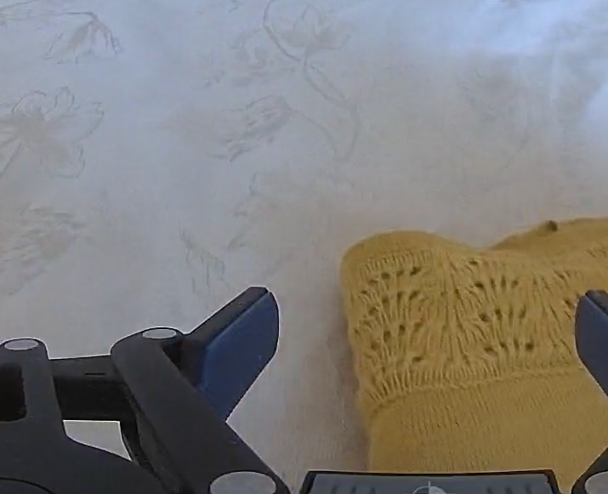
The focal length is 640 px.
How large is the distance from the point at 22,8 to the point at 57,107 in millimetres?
129

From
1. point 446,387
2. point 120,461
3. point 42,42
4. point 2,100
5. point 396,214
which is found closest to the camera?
point 120,461

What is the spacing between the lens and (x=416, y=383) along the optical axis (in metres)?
0.18

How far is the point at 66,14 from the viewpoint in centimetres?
37.8

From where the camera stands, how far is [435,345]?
188 millimetres

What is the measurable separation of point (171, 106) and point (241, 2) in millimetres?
122

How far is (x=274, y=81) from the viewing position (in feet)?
1.11

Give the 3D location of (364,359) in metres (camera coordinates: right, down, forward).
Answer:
(0.018, 0.035, 0.195)

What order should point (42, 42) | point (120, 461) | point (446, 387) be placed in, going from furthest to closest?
point (42, 42), point (446, 387), point (120, 461)

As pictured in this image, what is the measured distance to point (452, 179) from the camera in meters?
0.29

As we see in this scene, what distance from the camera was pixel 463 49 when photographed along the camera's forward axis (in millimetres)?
375

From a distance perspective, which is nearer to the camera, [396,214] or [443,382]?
[443,382]

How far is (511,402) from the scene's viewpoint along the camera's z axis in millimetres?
175

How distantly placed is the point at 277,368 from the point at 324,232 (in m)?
0.07

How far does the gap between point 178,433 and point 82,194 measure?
21.5 centimetres

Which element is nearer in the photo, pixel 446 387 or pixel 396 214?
pixel 446 387

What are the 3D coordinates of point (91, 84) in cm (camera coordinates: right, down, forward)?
(-11.9, -8.4, 32.7)

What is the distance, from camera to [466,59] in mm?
369

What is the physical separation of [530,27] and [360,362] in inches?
12.24

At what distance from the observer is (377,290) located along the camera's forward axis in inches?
8.26

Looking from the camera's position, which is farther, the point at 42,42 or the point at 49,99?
the point at 42,42

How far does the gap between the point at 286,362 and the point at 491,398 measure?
74mm

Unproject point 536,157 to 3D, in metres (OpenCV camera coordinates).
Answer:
(0.117, -0.044, 0.305)
